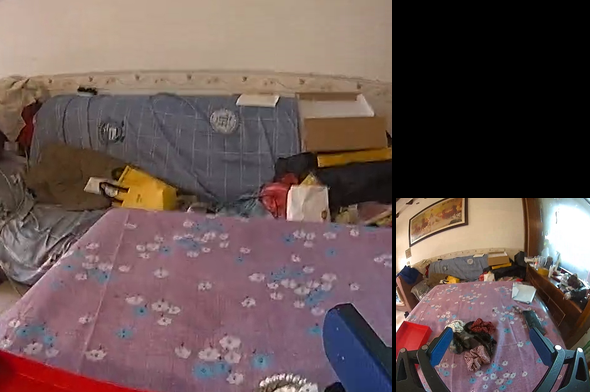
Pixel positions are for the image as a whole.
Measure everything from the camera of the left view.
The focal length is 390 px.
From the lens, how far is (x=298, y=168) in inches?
60.63

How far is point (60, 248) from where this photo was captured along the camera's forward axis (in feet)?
4.862

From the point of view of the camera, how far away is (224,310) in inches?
22.50

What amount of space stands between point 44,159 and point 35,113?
0.358m

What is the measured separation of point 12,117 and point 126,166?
30.14 inches

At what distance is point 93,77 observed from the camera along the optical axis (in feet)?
7.028

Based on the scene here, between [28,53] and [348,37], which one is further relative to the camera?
[28,53]

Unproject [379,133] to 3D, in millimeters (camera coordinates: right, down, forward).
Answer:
(715, -239, 1364)

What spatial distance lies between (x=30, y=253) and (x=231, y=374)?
1.281m

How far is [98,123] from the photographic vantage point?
194.8 centimetres

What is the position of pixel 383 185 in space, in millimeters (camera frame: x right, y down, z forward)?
(727, -40, 1369)

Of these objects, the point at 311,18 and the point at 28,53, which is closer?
the point at 311,18

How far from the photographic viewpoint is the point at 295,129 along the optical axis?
1.707 m

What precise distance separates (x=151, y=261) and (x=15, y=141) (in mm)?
1707

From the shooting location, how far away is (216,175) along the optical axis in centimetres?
178.8

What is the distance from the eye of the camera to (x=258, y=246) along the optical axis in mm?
751

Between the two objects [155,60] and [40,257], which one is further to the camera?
[155,60]
